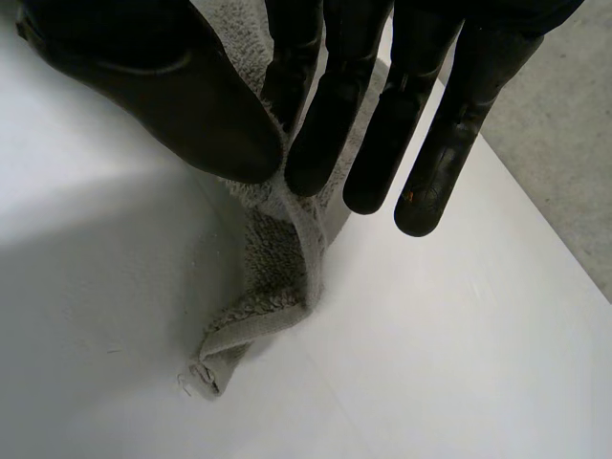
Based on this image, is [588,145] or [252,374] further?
[588,145]

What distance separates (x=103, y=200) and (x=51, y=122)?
0.121ft

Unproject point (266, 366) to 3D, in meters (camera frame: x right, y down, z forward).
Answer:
(-0.015, 0.057, 0.152)

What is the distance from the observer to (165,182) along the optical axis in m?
0.16

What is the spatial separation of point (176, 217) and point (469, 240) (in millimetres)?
269

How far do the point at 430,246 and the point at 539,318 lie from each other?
0.16m

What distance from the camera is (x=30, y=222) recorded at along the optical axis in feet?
0.41

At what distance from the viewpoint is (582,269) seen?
0.57 m

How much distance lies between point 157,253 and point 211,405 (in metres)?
0.06

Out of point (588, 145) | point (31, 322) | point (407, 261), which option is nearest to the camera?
point (31, 322)

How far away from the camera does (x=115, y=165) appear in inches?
5.94

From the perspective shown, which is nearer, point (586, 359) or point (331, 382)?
point (331, 382)

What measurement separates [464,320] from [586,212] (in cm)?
42.9

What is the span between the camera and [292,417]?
150mm

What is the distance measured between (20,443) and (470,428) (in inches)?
8.41

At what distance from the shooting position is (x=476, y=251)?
0.33m

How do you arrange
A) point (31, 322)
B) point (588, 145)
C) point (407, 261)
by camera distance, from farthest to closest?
1. point (588, 145)
2. point (407, 261)
3. point (31, 322)

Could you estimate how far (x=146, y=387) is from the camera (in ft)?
0.40

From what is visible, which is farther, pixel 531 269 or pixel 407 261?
pixel 531 269

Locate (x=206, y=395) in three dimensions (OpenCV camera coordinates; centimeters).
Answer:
(-3.4, 6.0, 13.3)

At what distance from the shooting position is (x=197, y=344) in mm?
139

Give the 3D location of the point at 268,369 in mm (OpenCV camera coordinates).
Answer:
(-14, 58, 153)

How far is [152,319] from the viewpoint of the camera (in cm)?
13.3
